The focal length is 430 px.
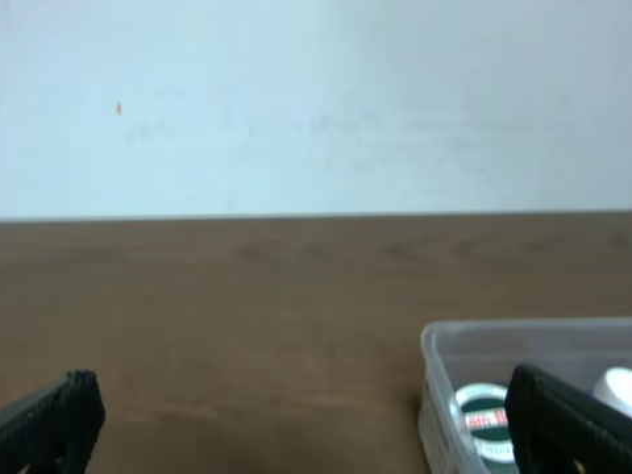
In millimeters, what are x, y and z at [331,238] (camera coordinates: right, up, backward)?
(20, -3, -600)

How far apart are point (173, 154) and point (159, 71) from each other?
11.0cm

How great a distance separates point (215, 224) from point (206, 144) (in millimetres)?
117

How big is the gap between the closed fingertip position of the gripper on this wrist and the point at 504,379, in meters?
0.312

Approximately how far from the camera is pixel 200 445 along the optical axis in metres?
0.332

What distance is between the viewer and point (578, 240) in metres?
0.618

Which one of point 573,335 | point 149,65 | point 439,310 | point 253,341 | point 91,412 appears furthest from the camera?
point 149,65

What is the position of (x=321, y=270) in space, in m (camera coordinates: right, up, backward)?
(0.006, -0.042, -0.536)

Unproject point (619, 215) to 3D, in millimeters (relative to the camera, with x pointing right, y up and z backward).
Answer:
(473, 34, -687)

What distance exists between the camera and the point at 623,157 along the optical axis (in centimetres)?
64.0

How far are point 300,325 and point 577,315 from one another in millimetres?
304

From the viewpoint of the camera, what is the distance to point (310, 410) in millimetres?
366

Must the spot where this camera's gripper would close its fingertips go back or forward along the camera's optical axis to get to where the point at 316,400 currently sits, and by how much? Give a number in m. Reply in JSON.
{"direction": "forward", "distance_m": 0.279}

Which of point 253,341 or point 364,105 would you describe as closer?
point 253,341

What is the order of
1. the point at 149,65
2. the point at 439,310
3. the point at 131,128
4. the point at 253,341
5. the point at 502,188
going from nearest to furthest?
the point at 253,341
the point at 439,310
the point at 149,65
the point at 131,128
the point at 502,188

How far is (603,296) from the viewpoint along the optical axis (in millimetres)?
512

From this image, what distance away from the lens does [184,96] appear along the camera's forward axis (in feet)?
1.776

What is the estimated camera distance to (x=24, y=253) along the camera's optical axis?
545 millimetres

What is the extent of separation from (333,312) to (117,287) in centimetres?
25.6

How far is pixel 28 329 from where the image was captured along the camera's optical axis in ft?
1.410

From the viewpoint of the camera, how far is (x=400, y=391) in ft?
1.267

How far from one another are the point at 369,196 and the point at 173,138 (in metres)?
0.291

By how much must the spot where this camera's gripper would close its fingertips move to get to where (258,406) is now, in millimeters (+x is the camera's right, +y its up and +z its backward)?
(-44, -112, -271)

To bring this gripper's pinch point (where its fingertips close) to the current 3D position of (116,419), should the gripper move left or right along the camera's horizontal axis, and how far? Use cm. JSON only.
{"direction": "left", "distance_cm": 16.2}

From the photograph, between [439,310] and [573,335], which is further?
[439,310]

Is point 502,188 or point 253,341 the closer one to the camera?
point 253,341

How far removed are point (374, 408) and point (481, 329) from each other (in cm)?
11.7
